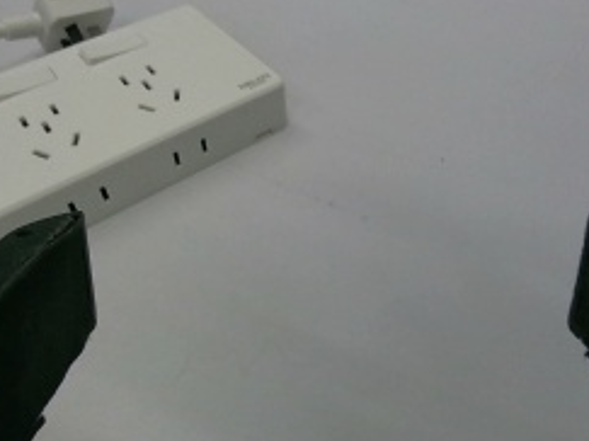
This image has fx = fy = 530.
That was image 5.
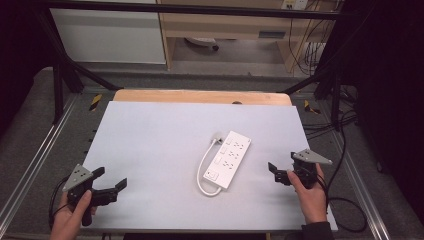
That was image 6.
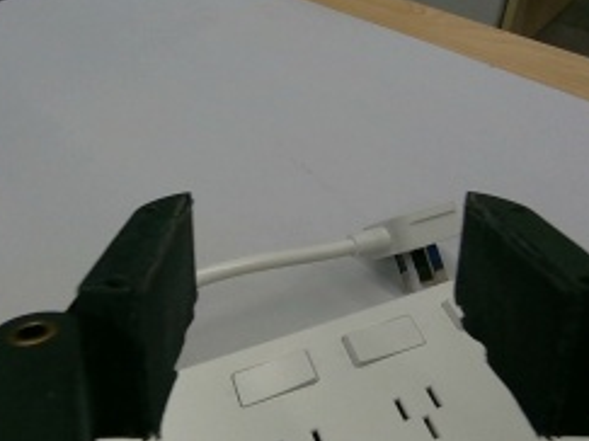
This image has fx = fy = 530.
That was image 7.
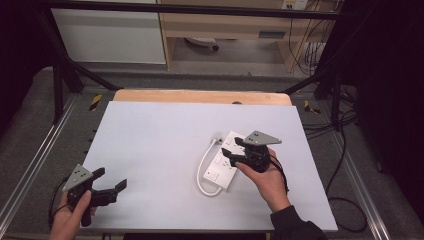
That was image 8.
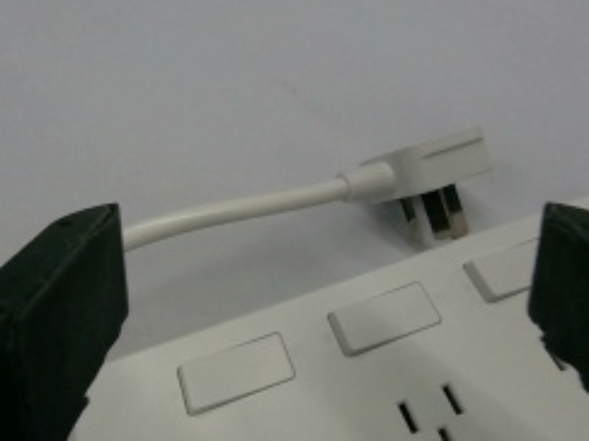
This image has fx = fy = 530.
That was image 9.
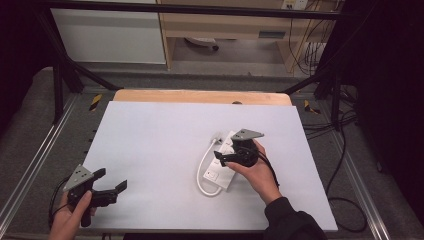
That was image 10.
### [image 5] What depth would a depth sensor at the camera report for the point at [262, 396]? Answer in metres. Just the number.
0.160

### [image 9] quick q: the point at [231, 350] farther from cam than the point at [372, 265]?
no

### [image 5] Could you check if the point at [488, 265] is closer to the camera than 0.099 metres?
no

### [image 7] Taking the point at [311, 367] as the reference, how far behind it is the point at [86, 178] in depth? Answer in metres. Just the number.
0.112

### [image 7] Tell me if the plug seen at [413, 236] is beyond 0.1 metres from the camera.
yes

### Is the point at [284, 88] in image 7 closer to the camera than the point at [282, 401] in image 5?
no

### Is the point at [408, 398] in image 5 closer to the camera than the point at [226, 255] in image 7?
yes

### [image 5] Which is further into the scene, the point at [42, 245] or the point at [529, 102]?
point at [529, 102]

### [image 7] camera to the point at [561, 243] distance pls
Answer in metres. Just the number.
0.081

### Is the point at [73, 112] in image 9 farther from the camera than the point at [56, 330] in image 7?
yes

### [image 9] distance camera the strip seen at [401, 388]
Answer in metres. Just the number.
0.139

